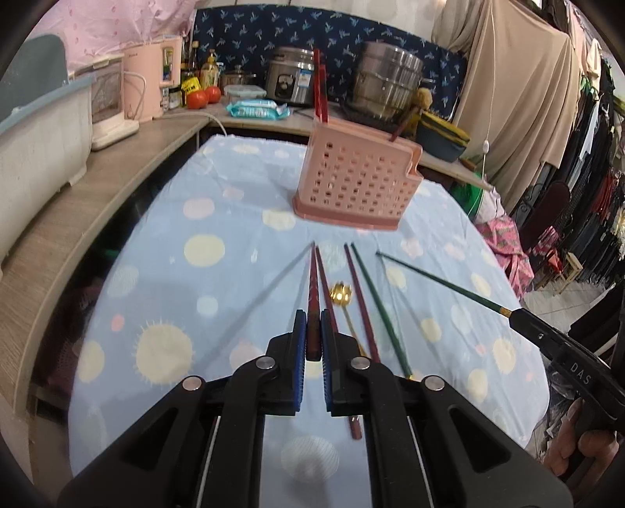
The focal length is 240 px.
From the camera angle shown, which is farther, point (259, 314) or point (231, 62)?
point (231, 62)

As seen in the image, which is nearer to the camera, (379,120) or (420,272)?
(420,272)

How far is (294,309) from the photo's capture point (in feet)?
0.83

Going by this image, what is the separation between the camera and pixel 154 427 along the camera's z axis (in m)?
0.04

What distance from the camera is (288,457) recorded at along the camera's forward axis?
14.5cm

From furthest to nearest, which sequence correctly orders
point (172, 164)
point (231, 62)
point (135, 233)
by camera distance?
point (231, 62), point (172, 164), point (135, 233)

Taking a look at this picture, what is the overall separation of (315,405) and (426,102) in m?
1.17

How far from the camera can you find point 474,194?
0.89 m

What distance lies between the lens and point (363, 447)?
0.528ft

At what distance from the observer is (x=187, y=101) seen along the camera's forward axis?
0.63 m

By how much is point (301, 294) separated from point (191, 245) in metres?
0.15

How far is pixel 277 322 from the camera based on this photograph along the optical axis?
0.24m

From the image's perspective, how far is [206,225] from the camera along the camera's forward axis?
0.30 meters

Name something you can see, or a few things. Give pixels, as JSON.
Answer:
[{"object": "red chopstick", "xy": [312, 289]}]

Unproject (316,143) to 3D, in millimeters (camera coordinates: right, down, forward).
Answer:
(5, -141, 287)

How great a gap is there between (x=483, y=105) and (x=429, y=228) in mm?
1089

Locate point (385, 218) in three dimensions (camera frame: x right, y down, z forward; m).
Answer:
(0.120, -0.059, 0.385)

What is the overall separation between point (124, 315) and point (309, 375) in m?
0.20
